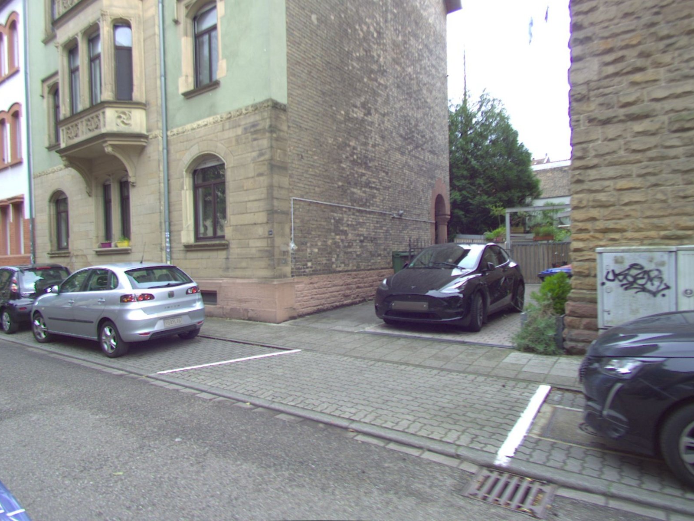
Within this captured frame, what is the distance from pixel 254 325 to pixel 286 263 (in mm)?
1457

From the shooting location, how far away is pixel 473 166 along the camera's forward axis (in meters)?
24.9

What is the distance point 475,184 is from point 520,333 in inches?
888

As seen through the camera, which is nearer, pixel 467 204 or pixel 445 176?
pixel 445 176

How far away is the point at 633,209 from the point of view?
560 cm

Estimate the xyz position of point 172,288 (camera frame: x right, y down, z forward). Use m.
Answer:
(-2.88, 0.45, 7.00)

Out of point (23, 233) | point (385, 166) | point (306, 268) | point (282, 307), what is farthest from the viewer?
point (23, 233)

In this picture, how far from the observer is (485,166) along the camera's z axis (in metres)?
24.7

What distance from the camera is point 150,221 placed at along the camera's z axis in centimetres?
1106

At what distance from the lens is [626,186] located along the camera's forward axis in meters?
5.67

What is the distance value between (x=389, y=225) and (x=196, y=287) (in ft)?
23.8

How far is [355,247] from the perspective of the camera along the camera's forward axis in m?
11.6

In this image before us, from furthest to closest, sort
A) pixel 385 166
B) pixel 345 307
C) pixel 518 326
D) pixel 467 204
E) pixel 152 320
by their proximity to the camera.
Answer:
pixel 467 204, pixel 385 166, pixel 345 307, pixel 518 326, pixel 152 320

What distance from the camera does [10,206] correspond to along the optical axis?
16746 mm

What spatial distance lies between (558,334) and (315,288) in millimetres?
5356

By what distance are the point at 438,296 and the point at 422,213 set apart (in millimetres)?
9587

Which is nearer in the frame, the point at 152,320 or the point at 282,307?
the point at 152,320

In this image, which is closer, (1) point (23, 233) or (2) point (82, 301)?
(2) point (82, 301)

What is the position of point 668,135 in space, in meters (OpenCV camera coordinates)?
(3.87, -1.47, 5.44)

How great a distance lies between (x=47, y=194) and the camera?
585 inches

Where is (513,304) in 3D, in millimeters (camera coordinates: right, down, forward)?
(3708, 952, 9886)

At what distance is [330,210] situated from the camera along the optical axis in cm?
1063

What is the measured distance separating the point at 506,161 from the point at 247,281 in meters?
20.0
